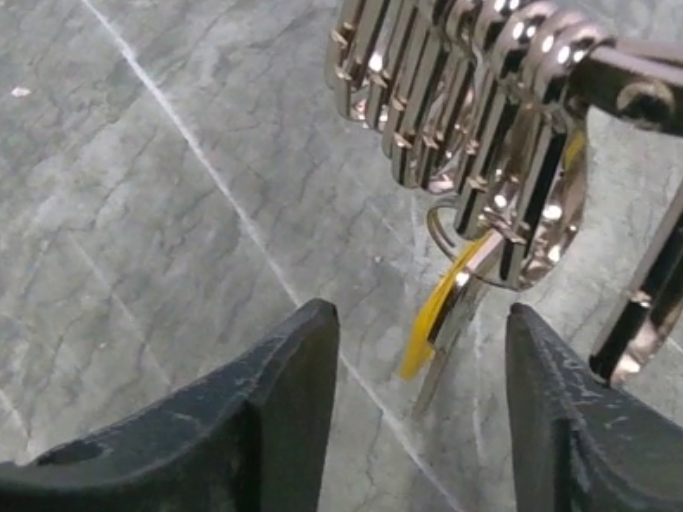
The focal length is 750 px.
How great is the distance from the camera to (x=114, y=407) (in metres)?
0.198

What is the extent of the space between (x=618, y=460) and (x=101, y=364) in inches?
6.31

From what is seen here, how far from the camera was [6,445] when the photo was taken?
7.69 inches

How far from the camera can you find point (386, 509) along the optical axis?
0.603ft

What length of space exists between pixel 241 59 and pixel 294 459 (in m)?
0.172

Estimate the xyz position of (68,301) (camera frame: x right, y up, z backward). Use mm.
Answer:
(-72, -12, -212)

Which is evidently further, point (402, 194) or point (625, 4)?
point (625, 4)

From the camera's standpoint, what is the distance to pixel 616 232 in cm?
21.5

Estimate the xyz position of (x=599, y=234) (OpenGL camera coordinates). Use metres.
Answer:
(0.077, 0.006, -0.215)

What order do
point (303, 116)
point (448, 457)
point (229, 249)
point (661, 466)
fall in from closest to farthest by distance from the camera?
1. point (661, 466)
2. point (448, 457)
3. point (229, 249)
4. point (303, 116)

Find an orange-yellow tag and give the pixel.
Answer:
[433, 310]

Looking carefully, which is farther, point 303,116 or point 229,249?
point 303,116

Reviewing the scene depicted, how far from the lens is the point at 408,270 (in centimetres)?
21.2

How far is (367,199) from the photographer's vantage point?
223 millimetres

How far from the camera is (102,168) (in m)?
0.231

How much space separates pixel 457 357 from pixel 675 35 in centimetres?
14.7

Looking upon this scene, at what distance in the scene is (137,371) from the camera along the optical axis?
7.97 inches

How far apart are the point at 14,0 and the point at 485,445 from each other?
0.210 m
